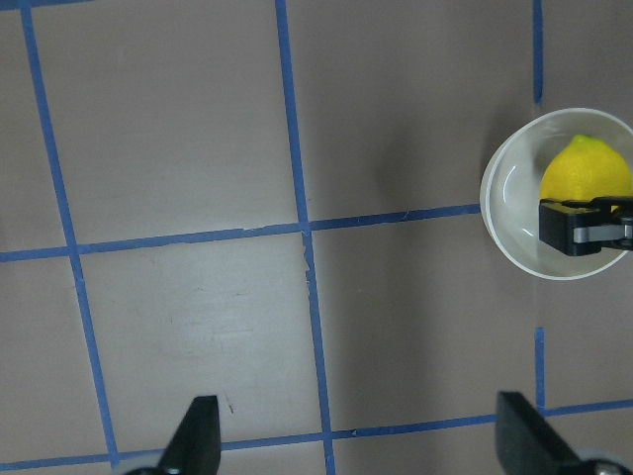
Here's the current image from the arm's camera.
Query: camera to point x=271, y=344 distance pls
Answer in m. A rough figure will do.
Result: 0.49 m
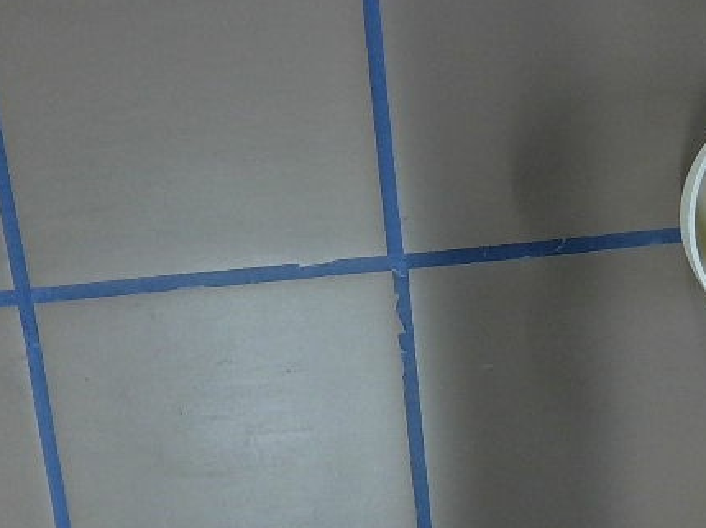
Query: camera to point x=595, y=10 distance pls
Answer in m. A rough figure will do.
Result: 0.45 m
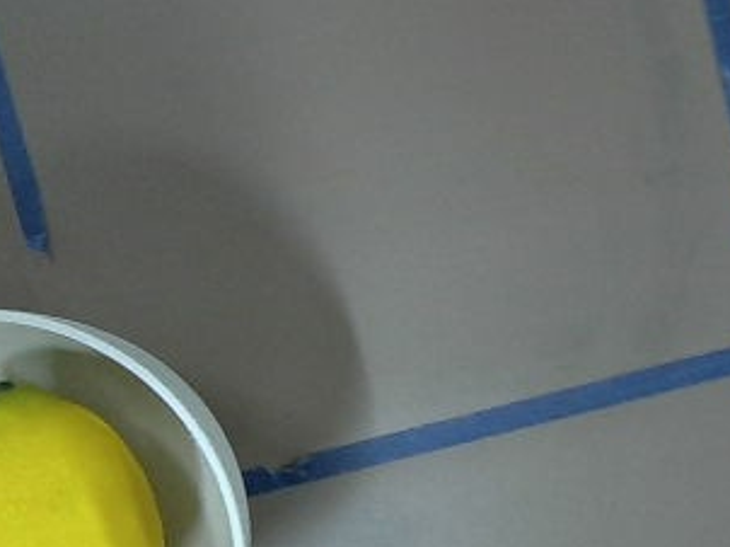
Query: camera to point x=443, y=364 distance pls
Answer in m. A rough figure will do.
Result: 0.39 m
